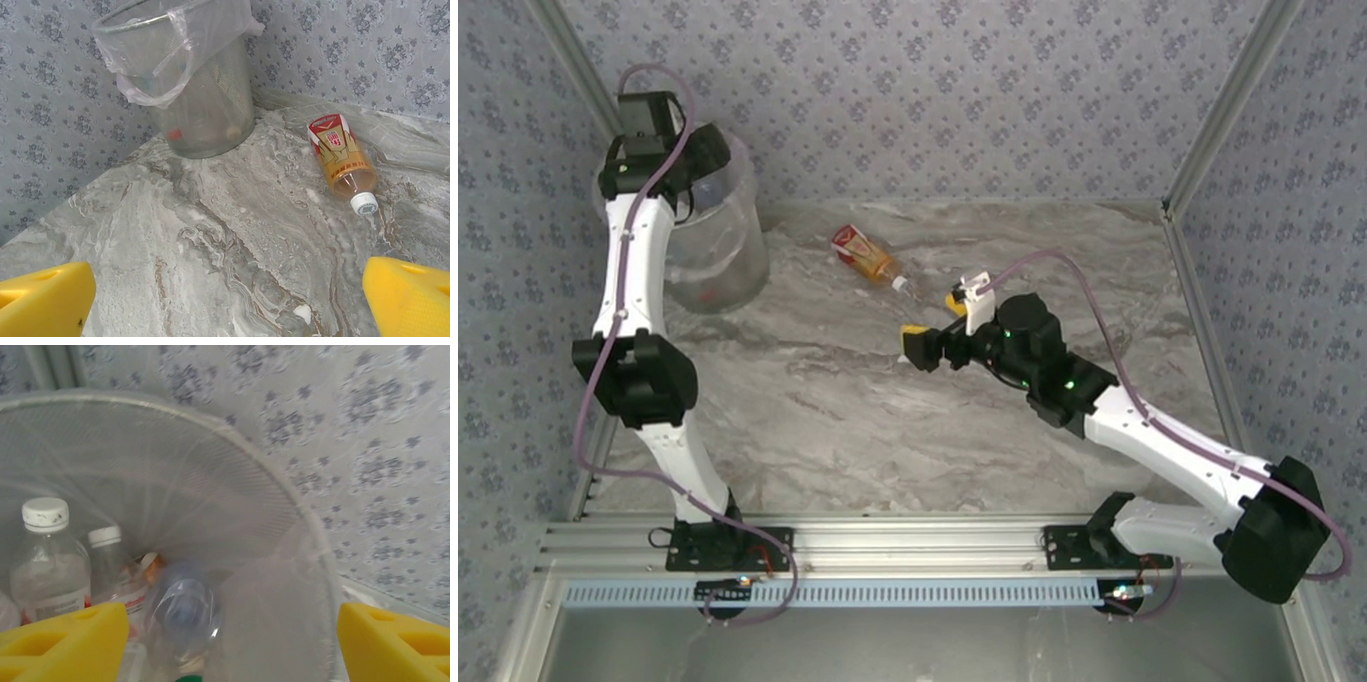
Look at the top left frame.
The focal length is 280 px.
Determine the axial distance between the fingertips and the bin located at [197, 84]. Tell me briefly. 0.398 m forward.
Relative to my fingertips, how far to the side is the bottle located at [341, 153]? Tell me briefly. Roughly 0.169 m to the right.
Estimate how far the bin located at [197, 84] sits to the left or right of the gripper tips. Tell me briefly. Around 0.047 m to the left.
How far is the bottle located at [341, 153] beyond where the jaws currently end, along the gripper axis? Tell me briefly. Roughly 0.299 m ahead of the tips.
